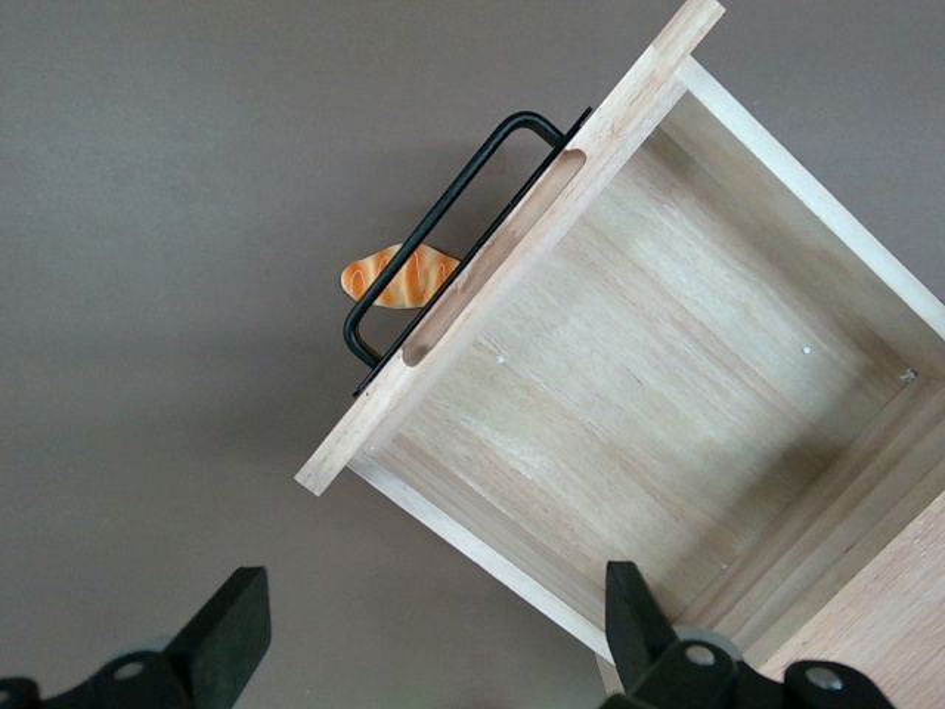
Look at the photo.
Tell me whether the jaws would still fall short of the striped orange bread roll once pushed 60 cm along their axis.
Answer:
no
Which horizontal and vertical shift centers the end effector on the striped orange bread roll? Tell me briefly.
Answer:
You'd go 3.2 cm left and 7.9 cm up.
